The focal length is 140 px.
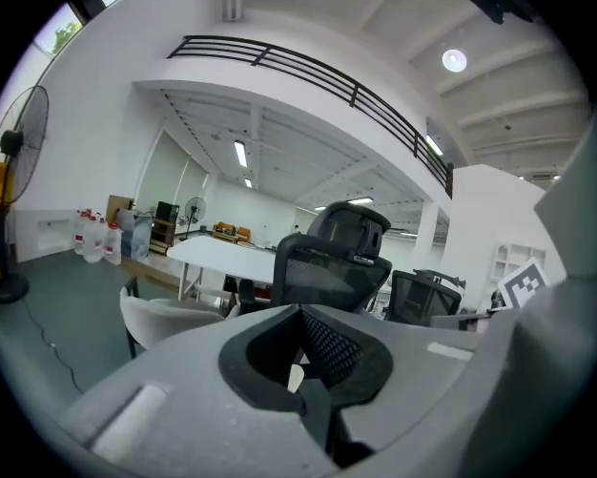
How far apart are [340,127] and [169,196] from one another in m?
4.20

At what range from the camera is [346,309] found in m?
0.63

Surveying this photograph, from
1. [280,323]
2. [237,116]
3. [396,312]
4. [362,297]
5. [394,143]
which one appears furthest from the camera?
[237,116]

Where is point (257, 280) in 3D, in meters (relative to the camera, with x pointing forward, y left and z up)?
(0.707, 0.212, -0.210)

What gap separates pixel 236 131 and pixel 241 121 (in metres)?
0.41

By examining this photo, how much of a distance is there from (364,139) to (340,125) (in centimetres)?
37.5

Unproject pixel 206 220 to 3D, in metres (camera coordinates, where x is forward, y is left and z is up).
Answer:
(4.957, 3.531, 0.680)

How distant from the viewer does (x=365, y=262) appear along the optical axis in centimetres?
45.6

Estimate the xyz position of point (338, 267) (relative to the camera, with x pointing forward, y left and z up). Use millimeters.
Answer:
(486, -137, -100)

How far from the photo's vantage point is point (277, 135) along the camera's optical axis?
7.512 ft

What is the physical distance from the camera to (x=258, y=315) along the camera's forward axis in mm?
91

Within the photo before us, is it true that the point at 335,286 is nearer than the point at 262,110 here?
Yes

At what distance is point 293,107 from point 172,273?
9.728 feet

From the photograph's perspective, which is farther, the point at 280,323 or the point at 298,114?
the point at 298,114

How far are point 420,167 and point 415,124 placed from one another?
1283 mm

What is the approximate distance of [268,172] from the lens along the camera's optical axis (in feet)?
13.60

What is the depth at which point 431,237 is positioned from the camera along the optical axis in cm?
215.0

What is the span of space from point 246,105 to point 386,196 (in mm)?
3673

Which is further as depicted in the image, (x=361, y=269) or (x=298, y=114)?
(x=298, y=114)

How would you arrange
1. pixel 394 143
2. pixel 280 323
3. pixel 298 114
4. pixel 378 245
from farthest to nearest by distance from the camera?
pixel 394 143 > pixel 298 114 > pixel 378 245 > pixel 280 323

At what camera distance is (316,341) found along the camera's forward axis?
8.7 cm

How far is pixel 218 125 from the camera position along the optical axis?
2.21 m

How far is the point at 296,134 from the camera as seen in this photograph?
84.55 inches
